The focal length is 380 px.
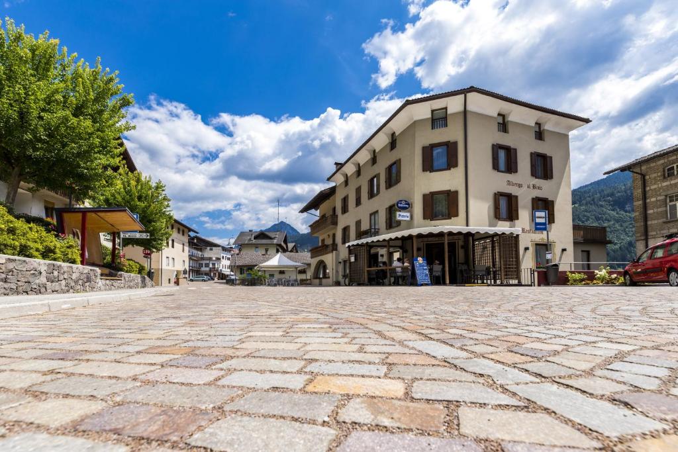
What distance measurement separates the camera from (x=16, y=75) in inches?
509

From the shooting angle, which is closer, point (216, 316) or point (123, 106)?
point (216, 316)

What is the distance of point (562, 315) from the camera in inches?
192

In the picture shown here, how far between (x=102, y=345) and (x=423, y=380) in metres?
2.63

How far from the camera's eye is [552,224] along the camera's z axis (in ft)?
69.3

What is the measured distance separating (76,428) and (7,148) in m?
15.5

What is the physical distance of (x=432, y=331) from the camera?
12.0 ft

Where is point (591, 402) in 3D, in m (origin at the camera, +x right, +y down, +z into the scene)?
(1.07, 0.75, 1.62)

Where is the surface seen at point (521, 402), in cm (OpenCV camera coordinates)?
(78, 75, 163)

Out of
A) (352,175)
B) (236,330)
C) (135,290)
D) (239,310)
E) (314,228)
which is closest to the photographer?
(236,330)

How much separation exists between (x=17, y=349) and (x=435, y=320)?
3.98 m

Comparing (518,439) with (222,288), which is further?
(222,288)

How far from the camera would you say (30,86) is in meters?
12.8

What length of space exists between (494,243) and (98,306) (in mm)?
16376

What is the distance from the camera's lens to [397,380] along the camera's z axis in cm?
197

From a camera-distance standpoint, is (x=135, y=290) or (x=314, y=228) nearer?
(x=135, y=290)

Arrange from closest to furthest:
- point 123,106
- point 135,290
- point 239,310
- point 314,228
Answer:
1. point 239,310
2. point 135,290
3. point 123,106
4. point 314,228

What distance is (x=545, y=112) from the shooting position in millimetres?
21047

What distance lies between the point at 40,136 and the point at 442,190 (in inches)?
671

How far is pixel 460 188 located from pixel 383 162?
640 cm

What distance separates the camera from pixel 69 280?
10820 millimetres

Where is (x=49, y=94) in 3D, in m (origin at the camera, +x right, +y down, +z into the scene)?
(-9.71, -4.40, 12.80)

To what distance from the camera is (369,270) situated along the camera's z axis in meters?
22.3
